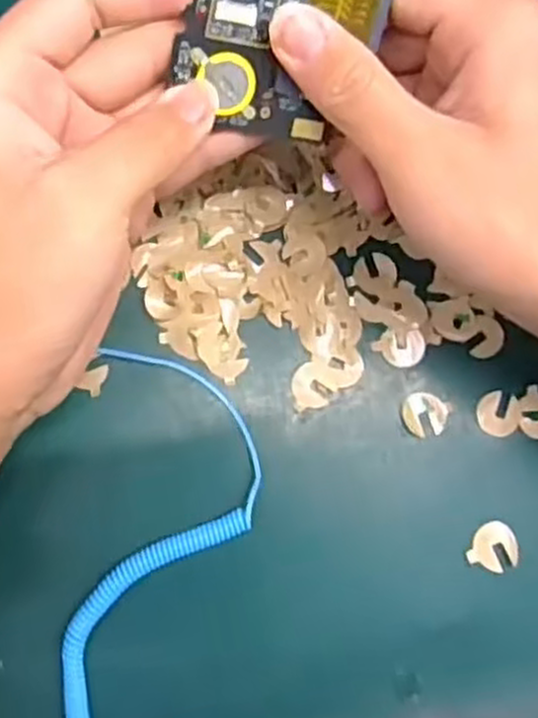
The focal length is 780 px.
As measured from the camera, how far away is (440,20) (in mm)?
241

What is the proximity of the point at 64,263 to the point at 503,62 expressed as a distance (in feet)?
0.468

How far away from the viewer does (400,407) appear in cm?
32.4

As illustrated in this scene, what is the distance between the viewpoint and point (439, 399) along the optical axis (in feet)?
1.071

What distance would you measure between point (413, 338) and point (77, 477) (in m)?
0.146

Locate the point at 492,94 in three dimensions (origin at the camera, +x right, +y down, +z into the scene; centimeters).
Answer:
(6.7, -7.9, 23.3)

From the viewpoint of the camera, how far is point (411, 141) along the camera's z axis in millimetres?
234

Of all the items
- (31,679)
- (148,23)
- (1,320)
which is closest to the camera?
(1,320)

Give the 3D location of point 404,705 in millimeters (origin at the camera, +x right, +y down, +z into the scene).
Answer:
(48, 126, 312)

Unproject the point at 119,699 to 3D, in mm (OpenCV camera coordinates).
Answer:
(-56, 124, 299)

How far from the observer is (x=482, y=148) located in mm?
232

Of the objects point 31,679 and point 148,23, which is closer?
point 148,23

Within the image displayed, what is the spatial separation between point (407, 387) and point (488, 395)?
1.27 inches

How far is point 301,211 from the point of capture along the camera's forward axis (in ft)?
1.071

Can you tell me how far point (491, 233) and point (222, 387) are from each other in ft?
0.411

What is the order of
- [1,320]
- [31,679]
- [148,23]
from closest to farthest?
[1,320] < [148,23] < [31,679]

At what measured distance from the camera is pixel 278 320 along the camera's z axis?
1.053 ft

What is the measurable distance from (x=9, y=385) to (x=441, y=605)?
0.190 metres

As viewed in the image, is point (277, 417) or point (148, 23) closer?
point (148, 23)

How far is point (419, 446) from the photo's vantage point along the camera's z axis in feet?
1.060

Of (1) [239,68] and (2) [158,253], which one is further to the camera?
(2) [158,253]

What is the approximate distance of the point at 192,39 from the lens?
24.0 centimetres

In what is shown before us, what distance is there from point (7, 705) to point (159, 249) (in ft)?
0.595
